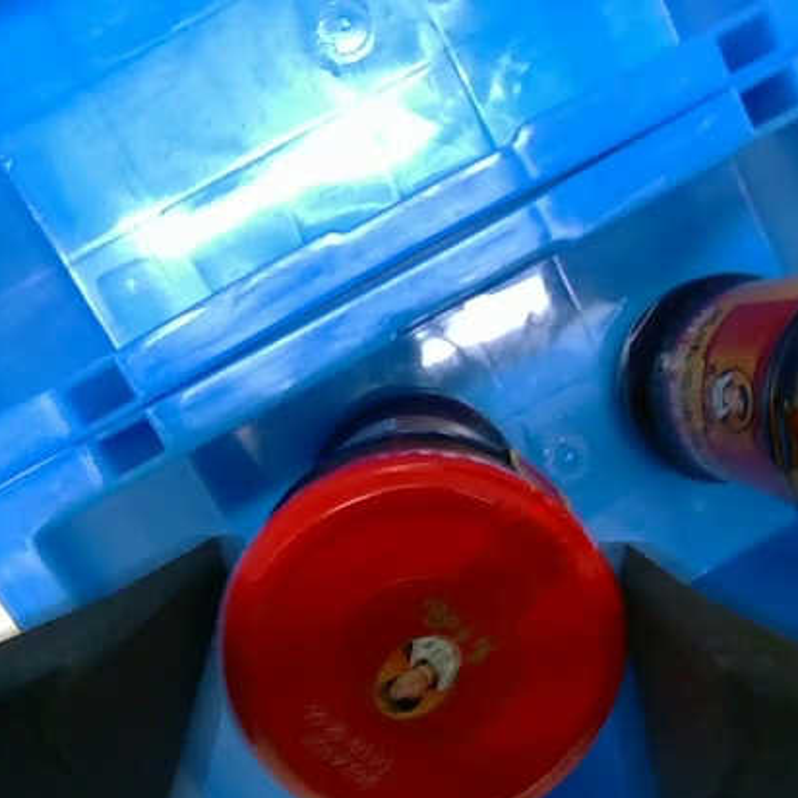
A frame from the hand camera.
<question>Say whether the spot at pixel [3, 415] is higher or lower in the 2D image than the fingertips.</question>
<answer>Higher.</answer>
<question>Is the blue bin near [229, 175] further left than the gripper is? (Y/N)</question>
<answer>Y.</answer>
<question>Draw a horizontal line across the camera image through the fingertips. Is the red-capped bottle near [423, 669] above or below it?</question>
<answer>Below.</answer>
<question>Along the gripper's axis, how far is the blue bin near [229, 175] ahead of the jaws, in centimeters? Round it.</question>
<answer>14 centimeters.</answer>
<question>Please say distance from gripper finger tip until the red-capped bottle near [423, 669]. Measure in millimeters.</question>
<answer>35 millimeters.</answer>
